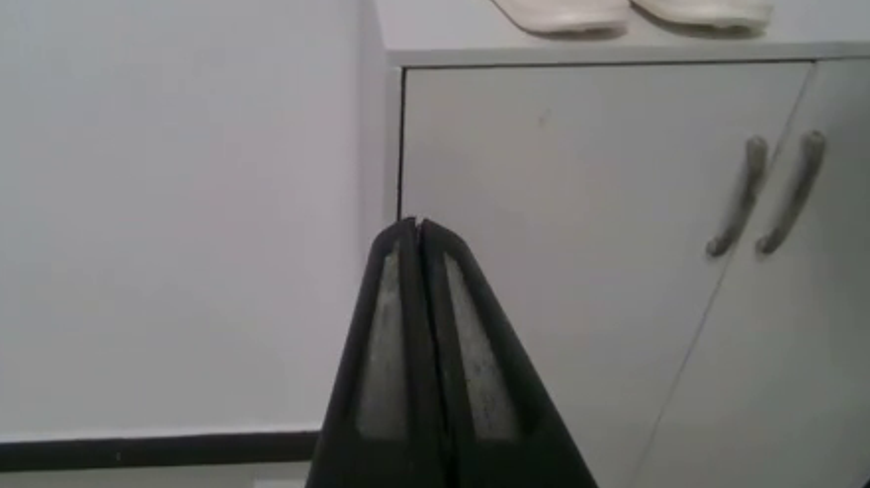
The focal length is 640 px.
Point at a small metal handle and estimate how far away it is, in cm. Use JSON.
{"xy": [756, 145], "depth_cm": 44.1}
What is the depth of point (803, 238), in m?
0.502
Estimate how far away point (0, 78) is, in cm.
68.0
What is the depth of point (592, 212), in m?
0.468
